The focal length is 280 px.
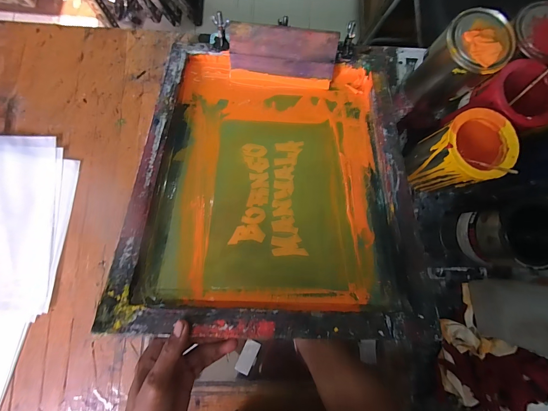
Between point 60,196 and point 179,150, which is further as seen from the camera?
point 60,196

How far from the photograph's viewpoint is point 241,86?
20.56 inches

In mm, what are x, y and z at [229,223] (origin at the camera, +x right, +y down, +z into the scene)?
(-65, 27, 407)

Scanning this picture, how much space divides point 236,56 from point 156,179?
10.76 inches

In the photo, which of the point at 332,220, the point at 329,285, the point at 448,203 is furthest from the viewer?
the point at 448,203

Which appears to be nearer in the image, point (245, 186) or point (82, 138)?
point (245, 186)

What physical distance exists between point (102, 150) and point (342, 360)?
545 mm

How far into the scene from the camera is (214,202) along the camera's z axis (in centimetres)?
42.3

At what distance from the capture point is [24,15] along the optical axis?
1.358 metres

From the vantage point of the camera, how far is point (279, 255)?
0.393 meters

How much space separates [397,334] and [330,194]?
0.683 feet

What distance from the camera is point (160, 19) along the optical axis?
133.4 cm

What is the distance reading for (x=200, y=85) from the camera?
1.688 ft

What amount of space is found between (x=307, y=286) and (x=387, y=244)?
133 millimetres

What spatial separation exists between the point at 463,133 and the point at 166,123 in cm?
52.0

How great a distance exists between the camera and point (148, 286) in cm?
36.7

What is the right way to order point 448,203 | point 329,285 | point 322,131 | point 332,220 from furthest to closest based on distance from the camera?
point 448,203 > point 322,131 > point 332,220 > point 329,285

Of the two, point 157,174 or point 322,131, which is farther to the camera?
point 322,131

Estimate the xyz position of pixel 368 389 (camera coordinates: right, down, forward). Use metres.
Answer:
(0.126, 0.244, 0.369)

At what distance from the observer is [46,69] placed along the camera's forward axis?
538 mm

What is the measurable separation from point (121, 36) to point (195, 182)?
1.200 ft

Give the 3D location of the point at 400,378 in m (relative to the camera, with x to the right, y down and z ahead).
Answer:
(0.221, 0.302, 0.484)

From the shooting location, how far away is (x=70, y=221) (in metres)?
0.508
